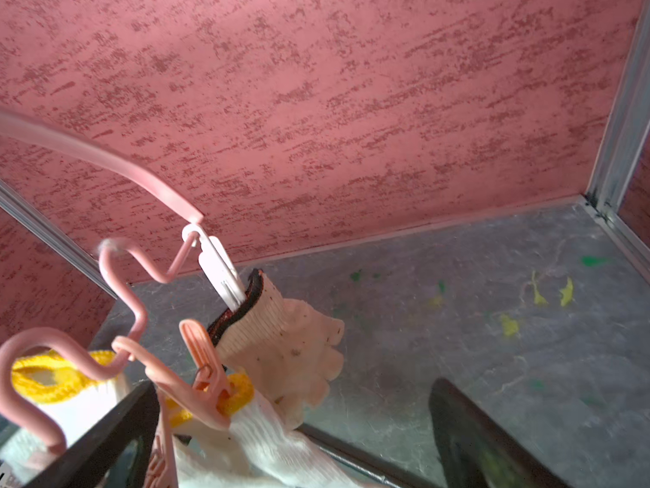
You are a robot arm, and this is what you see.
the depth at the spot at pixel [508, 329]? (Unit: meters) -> 0.456 m.
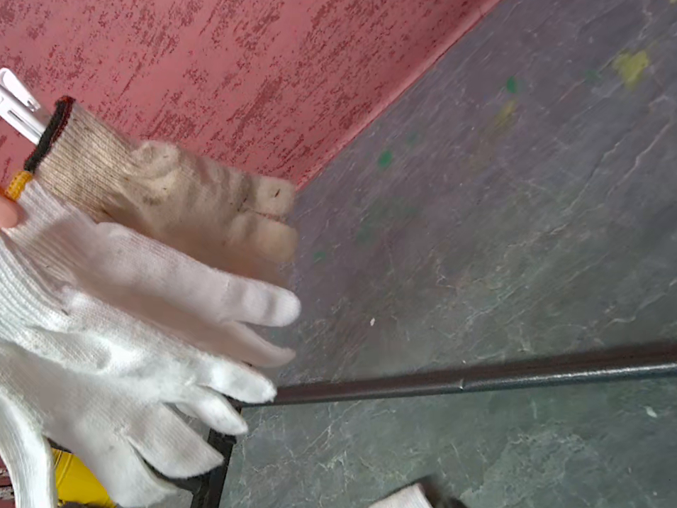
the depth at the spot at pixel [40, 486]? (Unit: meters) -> 0.235 m.
